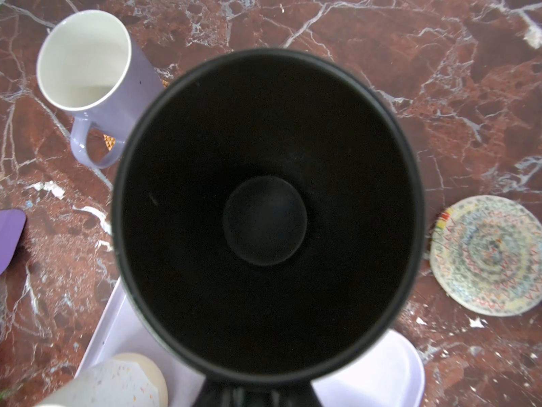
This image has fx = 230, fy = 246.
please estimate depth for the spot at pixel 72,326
Maybe 24.1 centimetres.
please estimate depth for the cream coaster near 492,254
Maybe 23.8 centimetres.
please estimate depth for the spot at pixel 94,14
Maybe 19.1 centimetres.
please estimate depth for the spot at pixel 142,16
Maybe 29.6 centimetres.
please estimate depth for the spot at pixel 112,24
Maybe 19.4 centimetres.
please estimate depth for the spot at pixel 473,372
Maybe 23.0 centimetres.
